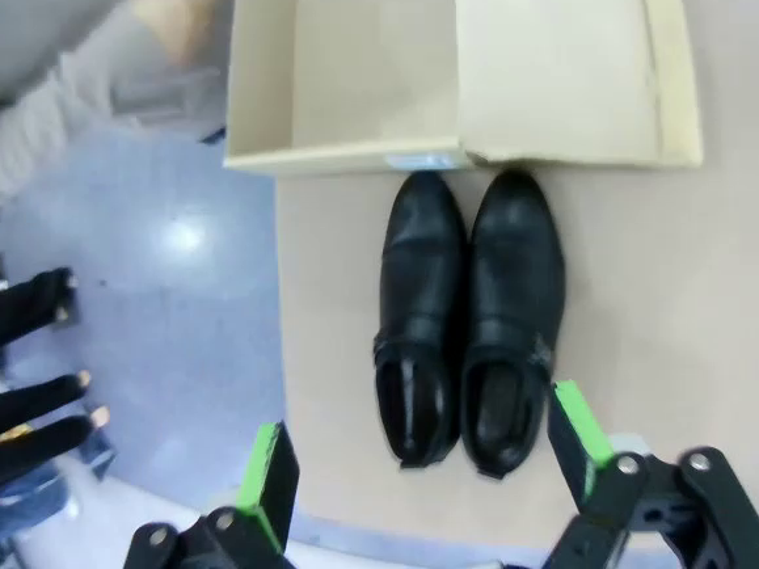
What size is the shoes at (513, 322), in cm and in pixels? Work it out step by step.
Real size ≈ 27.3 cm
Edges: (503, 477), (524, 173)
Size in pixels = √((524 − 503)² + (477 − 173)²) = 305 px
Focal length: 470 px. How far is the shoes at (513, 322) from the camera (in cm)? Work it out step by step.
Depth = focal length × real size / size in pixels = 470 × 27.3 / 305 = 42.1 cm
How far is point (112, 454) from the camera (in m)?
1.945
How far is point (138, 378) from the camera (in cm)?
180.8
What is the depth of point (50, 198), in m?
1.946
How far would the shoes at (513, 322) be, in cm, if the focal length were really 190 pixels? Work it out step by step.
Depth = focal length × real size / size in pixels = 190 × 27.3 / 305 = 17.0 cm
